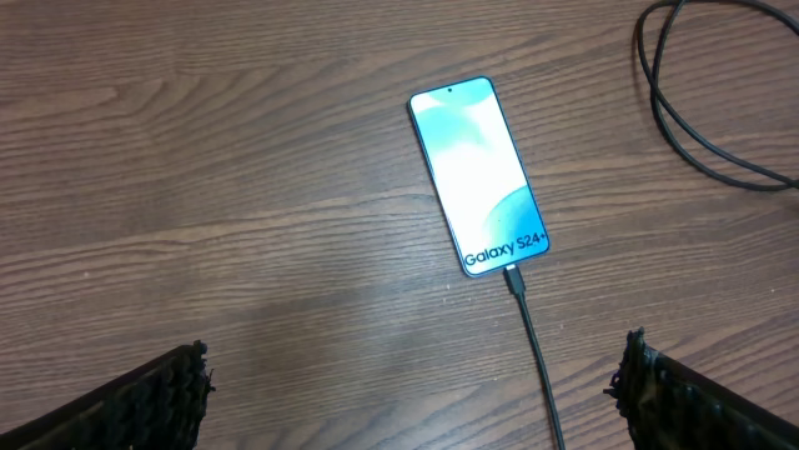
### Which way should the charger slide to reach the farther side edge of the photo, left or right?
Left.

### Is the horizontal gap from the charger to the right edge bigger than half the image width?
No.

